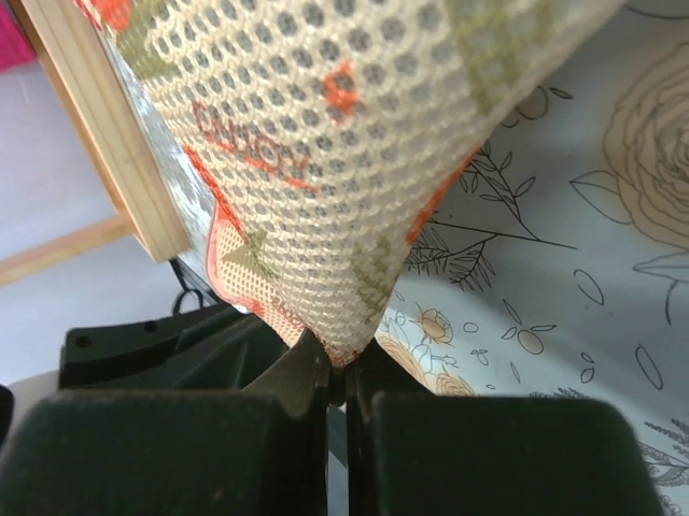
deeper object, point column 461, row 290 vs point column 474, row 175:
point column 461, row 290
point column 74, row 44 vs point column 556, row 151 nearer:
point column 556, row 151
point column 376, row 292 or point column 28, row 334 in front:
point column 376, row 292
point column 570, row 189 depth (from camera) (cm):
10.2
